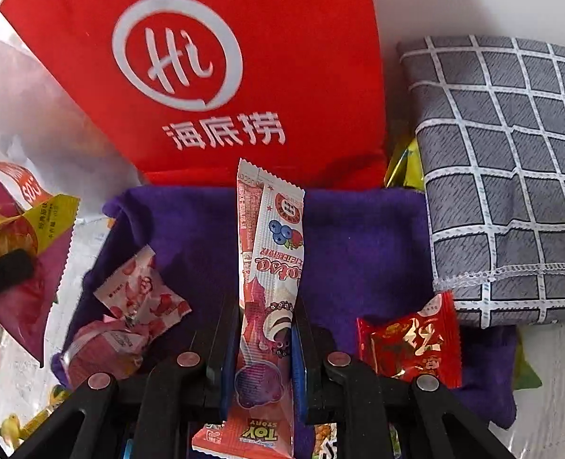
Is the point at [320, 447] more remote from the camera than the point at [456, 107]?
no
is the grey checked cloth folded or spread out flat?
folded up
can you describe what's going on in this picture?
a black gripper is around a long pink snack packet over a purple cloth, with other wrapped snacks, a red bag and a grey checked cloth around it.
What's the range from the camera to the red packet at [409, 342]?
0.144 metres
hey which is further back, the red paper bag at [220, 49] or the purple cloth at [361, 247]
the purple cloth
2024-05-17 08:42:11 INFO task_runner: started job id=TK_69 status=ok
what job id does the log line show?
the job id is TK_69.
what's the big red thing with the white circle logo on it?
a paper bag
